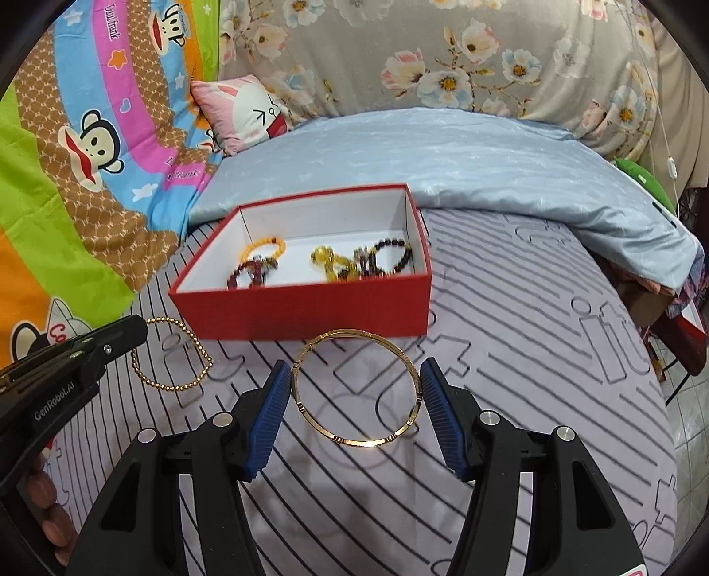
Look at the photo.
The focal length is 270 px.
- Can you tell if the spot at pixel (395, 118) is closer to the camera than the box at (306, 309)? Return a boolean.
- false
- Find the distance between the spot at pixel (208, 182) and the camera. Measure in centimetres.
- Approximately 56.8 centimetres.
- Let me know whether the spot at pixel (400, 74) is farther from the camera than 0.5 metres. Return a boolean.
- true
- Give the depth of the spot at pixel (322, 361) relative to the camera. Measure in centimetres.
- Estimated at 21.8 centimetres.
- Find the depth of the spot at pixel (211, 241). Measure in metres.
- 0.282 metres or so.
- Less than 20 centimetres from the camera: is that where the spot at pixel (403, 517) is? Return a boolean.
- true
